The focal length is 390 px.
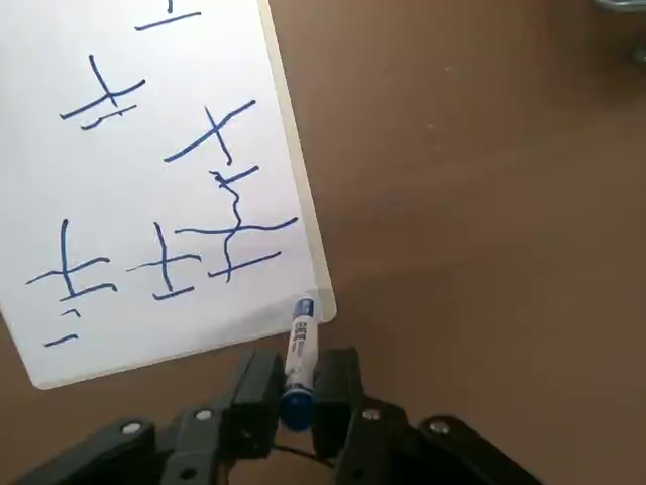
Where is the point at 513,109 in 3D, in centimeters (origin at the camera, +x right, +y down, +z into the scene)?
(13.1, -9.6, 27.0)

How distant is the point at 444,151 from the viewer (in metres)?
0.272

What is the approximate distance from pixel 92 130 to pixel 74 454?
220 millimetres

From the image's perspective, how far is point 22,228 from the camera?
254mm

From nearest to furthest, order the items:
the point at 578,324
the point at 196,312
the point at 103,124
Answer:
the point at 103,124 < the point at 196,312 < the point at 578,324

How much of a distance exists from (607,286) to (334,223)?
22.4 centimetres

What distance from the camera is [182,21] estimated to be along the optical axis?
0.238 m

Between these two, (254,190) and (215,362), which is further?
(215,362)

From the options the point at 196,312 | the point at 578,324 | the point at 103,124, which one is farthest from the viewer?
the point at 578,324

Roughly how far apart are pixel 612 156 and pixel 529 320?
0.447 feet

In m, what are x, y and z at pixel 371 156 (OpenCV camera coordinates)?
(0.031, -0.062, 0.268)

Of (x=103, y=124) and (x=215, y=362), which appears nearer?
(x=103, y=124)

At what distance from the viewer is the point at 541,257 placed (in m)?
0.295

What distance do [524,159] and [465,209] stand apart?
0.180 ft

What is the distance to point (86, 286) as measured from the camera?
0.266 m

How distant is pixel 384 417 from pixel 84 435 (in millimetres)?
289

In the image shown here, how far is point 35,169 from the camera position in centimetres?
24.7

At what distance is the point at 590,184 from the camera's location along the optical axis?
0.942 ft

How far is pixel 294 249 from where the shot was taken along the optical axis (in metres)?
0.275

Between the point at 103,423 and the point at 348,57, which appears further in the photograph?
the point at 103,423

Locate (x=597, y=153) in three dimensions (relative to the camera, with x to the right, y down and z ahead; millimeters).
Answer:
(198, -68, 283)

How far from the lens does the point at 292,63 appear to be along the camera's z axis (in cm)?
25.1

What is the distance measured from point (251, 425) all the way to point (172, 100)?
0.214 m
